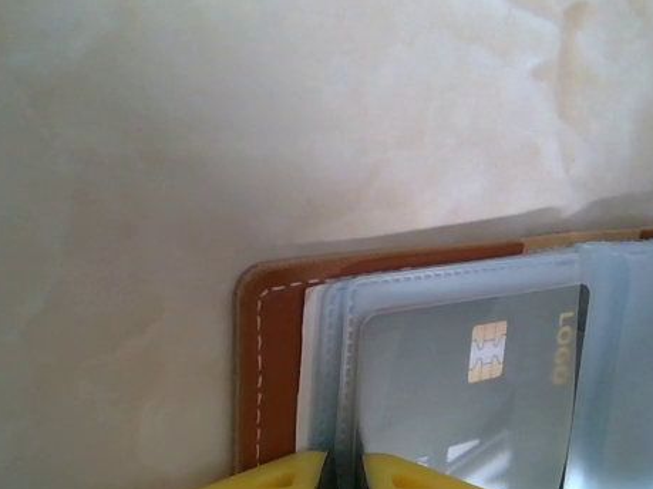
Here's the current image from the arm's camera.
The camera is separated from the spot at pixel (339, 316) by 3 in.
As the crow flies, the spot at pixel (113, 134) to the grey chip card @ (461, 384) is 3 in.
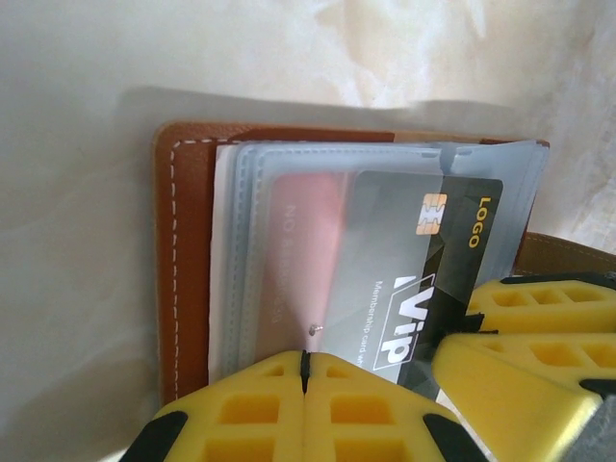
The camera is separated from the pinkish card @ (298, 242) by 3 in.
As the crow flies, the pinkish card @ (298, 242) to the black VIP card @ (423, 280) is 2 in.
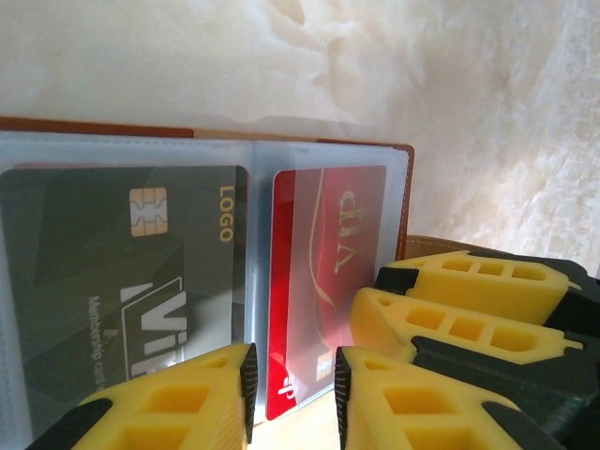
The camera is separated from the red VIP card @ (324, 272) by 5 in.
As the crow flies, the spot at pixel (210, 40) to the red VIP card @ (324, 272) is 3 in.
